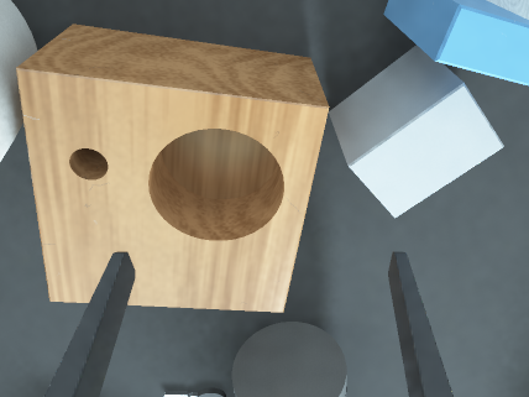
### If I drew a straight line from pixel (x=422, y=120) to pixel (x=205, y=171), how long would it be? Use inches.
Around 3.4 in.

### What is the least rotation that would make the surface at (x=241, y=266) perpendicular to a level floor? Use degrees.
Around 90°.

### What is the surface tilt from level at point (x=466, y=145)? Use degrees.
Around 0°.

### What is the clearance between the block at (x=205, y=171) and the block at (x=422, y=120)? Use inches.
Around 0.5 in.

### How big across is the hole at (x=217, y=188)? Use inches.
Around 1.8 in.

